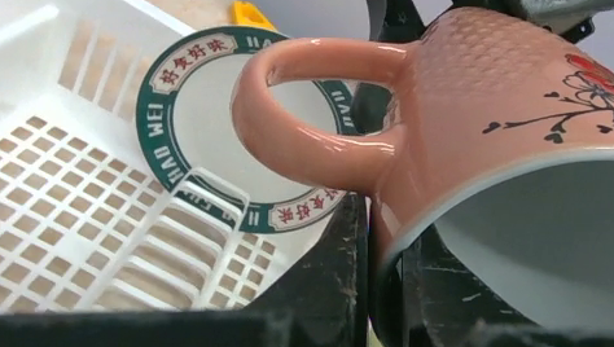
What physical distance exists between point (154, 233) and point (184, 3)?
1.415ft

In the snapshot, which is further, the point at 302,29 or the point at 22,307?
the point at 302,29

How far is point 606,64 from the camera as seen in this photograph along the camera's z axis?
711 mm

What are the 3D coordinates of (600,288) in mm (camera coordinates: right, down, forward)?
(72, 29, 131)

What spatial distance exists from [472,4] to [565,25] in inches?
1.88

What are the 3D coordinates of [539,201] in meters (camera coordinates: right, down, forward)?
(0.061, 0.007, 0.140)

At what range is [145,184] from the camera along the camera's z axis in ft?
1.79

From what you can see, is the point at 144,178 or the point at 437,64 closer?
the point at 437,64

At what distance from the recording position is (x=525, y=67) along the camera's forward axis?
0.12 m

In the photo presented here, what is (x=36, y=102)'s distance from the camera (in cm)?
55.2

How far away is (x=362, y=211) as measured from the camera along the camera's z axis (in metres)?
0.13

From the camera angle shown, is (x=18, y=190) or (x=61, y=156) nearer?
(x=18, y=190)

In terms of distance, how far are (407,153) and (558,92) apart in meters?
0.03

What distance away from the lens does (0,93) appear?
0.49 meters

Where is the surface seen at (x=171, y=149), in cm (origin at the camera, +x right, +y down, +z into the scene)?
(-12.0, -2.3, 52.9)

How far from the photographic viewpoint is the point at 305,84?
478 mm

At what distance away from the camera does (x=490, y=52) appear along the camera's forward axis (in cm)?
13.3

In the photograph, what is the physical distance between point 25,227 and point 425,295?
0.44 meters

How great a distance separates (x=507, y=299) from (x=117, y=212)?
1.546ft

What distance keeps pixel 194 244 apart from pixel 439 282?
1.460 ft

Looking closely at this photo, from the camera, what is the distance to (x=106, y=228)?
0.50m

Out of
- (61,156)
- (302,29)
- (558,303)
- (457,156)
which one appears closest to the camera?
(457,156)

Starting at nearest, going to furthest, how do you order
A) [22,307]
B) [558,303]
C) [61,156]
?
[558,303], [22,307], [61,156]
